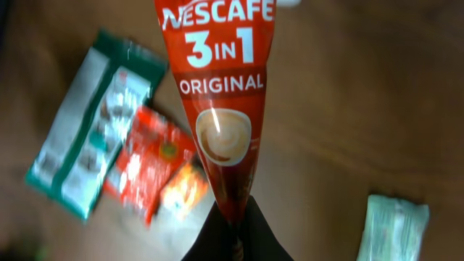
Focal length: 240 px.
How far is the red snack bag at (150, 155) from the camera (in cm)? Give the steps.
Actual size ≈ 15.1 cm
Edge pixels: (121, 202), (171, 123)
Size in the image = √((171 - 121)² + (202 - 123)²) = 93 px
Depth = focal length × actual size / size in the image = 240 × 15.1 / 93 = 39.0 cm
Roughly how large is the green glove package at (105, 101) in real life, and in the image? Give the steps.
Actual size ≈ 30.4 cm
Edge pixels: (54, 198), (136, 44)
Size in the image = √((136 - 54)² + (198 - 44)²) = 174 px
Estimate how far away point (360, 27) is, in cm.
35.3
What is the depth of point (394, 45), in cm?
34.9
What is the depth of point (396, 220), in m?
0.344
